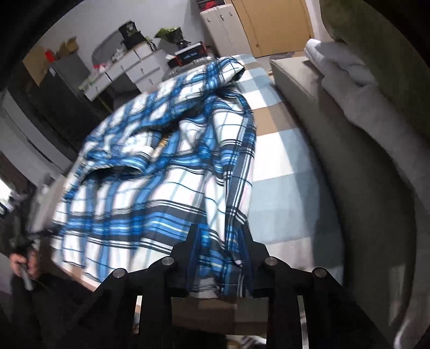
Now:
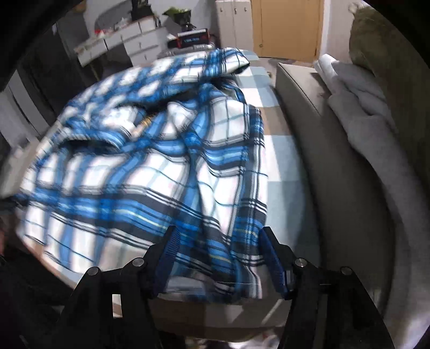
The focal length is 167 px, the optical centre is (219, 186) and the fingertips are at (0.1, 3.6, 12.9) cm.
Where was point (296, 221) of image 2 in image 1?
[314, 209]
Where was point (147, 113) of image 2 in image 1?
[162, 135]
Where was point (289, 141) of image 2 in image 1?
[296, 134]
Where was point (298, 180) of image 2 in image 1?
[311, 170]
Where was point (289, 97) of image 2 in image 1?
[288, 91]
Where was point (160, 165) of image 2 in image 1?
[180, 178]
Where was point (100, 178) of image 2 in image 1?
[128, 199]
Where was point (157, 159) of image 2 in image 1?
[177, 174]
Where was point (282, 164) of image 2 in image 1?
[293, 157]
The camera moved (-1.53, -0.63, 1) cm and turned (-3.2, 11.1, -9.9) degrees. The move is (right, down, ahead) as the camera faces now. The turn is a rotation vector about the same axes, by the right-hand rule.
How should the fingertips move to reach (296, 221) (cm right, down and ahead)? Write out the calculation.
In image 1: (314, 209)
Lens distortion: too large to triangulate
Depth by eye ≈ 13.6 cm
Right of the camera ≈ 7.0 cm
Down from the camera ≈ 3.2 cm
From the fingertips = (right, down, depth) - fingertips = (7.0, 3.2, 13.6) - (0.1, 3.6, 12.9) = (6.9, -0.4, 0.7) cm
Would the fingertips close on that exact spot? no
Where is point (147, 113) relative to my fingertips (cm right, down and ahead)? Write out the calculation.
In image 1: (162, 135)
Lens distortion: too large to triangulate
Depth by eye ≈ 22.2 cm
Right of the camera ≈ -11.1 cm
Down from the camera ≈ -11.2 cm
From the fingertips = (right, down, depth) - fingertips = (-11.1, -11.2, 22.2) - (0.1, 3.6, 12.9) = (-11.2, -14.8, 9.3) cm
Would the fingertips close on that exact spot? no
